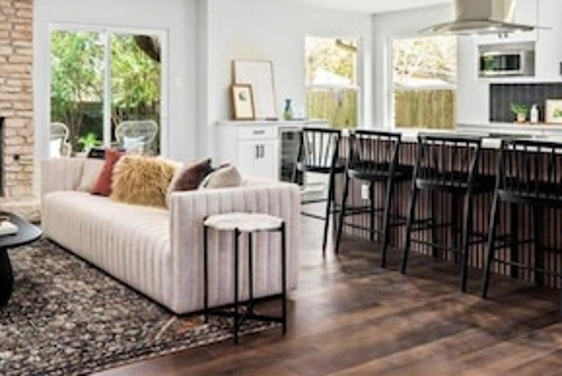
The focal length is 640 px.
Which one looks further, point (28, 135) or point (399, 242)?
point (28, 135)

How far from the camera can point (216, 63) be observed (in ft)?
25.2

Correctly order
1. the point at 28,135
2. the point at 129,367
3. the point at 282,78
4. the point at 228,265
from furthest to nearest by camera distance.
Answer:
the point at 282,78 > the point at 28,135 > the point at 228,265 > the point at 129,367

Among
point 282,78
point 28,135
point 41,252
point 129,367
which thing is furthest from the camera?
point 282,78

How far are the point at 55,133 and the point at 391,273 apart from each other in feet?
13.5

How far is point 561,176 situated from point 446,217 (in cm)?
101

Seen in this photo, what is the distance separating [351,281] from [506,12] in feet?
8.12

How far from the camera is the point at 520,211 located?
4763 millimetres

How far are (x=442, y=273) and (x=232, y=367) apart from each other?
2.25 meters

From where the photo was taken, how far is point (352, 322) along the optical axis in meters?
3.67

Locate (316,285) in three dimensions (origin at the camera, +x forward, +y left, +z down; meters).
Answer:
(4.32, -0.20, 0.62)

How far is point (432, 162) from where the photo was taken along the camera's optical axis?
5.25 metres

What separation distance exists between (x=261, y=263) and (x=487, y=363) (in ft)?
4.23

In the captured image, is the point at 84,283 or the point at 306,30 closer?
the point at 84,283

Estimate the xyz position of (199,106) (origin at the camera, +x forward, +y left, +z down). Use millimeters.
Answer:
(7821, 1031, -1021)

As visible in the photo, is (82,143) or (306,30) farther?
(306,30)

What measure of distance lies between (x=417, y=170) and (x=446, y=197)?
0.44m

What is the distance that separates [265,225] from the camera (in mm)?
3367

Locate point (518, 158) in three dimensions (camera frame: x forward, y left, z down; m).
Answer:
(4.61, -1.58, -0.22)

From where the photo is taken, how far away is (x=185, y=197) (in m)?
3.46

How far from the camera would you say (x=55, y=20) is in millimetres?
6719

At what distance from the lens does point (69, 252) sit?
4843 mm

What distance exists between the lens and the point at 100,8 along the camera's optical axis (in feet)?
23.1
